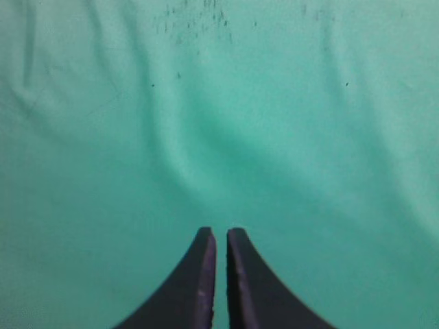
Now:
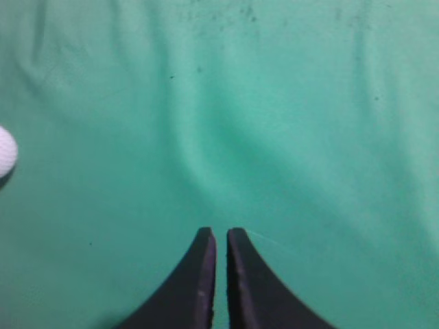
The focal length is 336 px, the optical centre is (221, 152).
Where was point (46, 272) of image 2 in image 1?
[50, 281]
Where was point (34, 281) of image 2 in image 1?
[39, 291]
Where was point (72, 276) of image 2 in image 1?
[74, 283]
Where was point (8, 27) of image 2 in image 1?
[0, 56]
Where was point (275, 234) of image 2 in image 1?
[264, 223]
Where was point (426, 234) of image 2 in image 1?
[410, 209]
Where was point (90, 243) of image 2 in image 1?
[90, 250]
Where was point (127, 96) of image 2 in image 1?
[114, 108]
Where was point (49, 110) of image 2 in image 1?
[43, 128]
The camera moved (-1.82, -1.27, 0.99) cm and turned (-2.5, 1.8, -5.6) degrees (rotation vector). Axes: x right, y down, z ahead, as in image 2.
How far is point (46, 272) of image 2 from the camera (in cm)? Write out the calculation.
Same point in image 1: (50, 281)
Lens distortion: small
Corrected for the turn = (50, 281) rotated by (2.5, -1.8, 5.6) degrees = (28, 249)
Parallax in y = 249 − 272 = -23 px
Pixels from centre = 249 − 152 = 97 px
Depth = (focal length × move down − pixels from centre × move ahead) ÷ parallax = (336 × (-1.27) − 97 × 0.99) ÷ (-23) = (-426.72 − 96.03) ÷ (-23) = -522.75 ÷ (-23) = 22.7 cm
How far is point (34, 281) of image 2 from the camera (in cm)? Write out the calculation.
Same point in image 1: (39, 291)
Lens distortion: small
Corrected for the turn = (39, 291) rotated by (2.5, -1.8, 5.6) degrees = (16, 258)
Parallax in y = 258 − 281 = -23 px
Pixels from centre = 258 − 152 = 106 px
Depth = (focal length × move down − pixels from centre × move ahead) ÷ parallax = (336 × (-1.27) − 106 × 0.99) ÷ (-23) = (-426.72 − 104.94) ÷ (-23) = -531.66 ÷ (-23) = 23.1 cm
